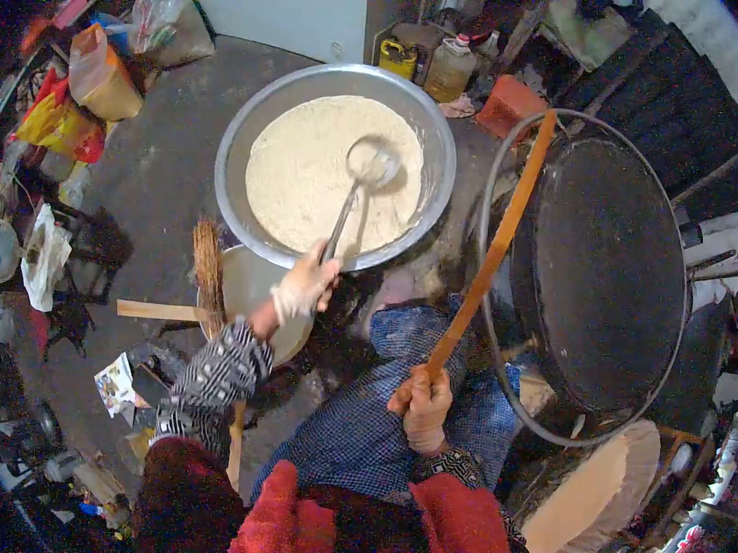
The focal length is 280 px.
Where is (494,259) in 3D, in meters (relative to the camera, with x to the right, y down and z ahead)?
(0.157, -0.022, 0.330)

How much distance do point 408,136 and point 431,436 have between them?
679mm

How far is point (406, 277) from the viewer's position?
0.916 meters

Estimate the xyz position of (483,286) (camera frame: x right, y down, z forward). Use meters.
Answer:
(0.145, 0.013, 0.339)

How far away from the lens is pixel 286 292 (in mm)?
381

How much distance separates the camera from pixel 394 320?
1.969 feet

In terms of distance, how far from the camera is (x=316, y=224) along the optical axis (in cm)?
64.5

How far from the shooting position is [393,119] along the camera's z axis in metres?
0.675

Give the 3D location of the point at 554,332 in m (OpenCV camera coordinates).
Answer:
(0.313, 0.097, 0.400)

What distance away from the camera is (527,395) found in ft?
2.916

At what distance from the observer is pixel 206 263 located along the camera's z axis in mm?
503

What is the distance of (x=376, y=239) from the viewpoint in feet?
2.089

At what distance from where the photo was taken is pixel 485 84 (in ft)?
2.961
